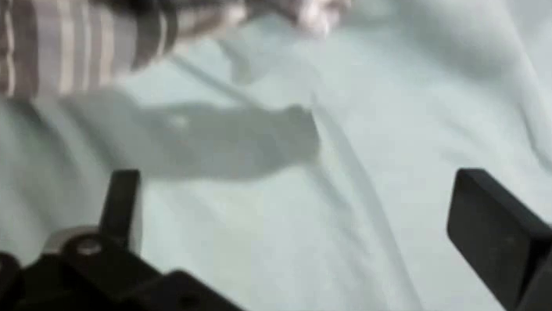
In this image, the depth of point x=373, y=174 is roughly 311 mm.
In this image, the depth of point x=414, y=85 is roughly 292 mm.
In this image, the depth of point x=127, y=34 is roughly 189 mm.
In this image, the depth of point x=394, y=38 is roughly 274 mm.
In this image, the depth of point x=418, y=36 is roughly 278 mm.
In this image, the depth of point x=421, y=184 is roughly 327 mm.
